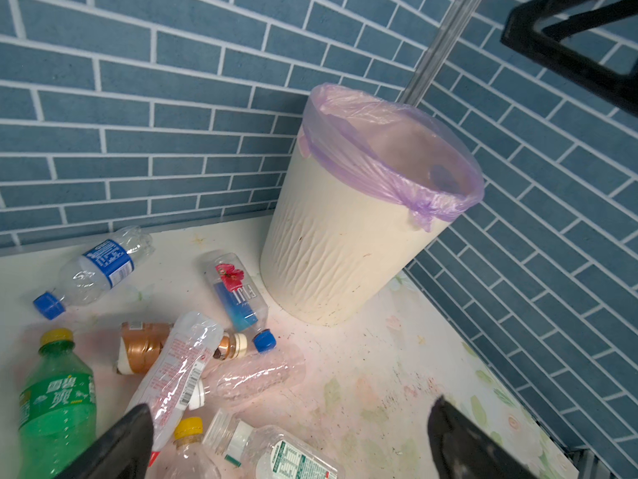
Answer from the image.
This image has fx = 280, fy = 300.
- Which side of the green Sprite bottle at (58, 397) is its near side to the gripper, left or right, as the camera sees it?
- right
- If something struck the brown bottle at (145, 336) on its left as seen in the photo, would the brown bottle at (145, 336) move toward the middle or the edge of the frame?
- the middle
